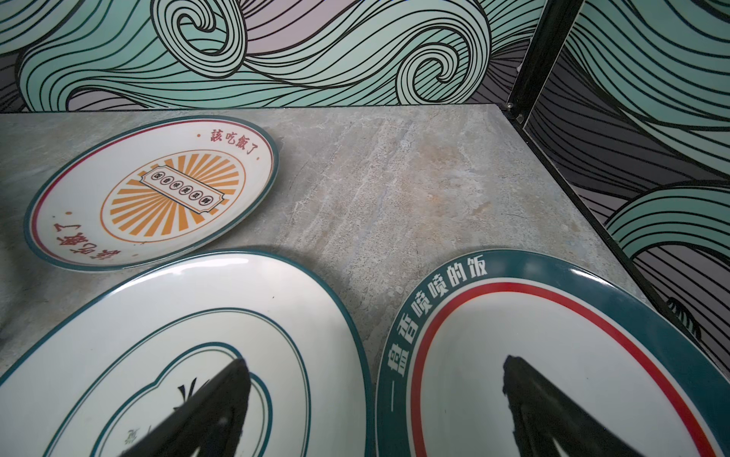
The left/right displacement of the round white teal-rimmed ceramic plate at (161, 187) relative to the tool tip is 8 in left.
The round white teal-rimmed ceramic plate at (161, 187) lies ahead of the gripper tips, along the gripper axis, by 7 in.
